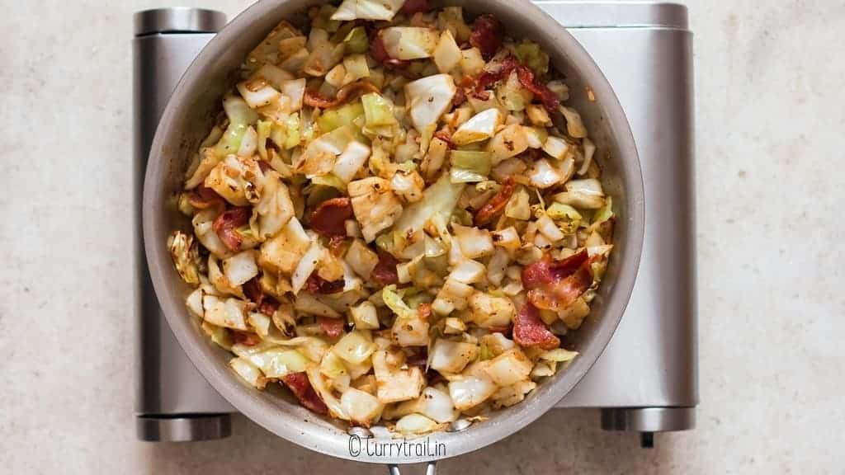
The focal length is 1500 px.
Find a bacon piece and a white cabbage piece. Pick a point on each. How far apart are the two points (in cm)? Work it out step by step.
Bacon piece: pixel (522, 78), depth ≈ 80.1 cm
White cabbage piece: pixel (430, 206), depth ≈ 79.9 cm
Difference in the image plane ≈ 8.4 cm
Depth difference = 80.1 − 79.9 = 0.2 cm
Straight-line distance = √(difference in the image plane² + depth difference²) = √(8.4² + 0.2²) = 8.4 cm
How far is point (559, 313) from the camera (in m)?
0.80
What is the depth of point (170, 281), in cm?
78.0
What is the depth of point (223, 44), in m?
0.77
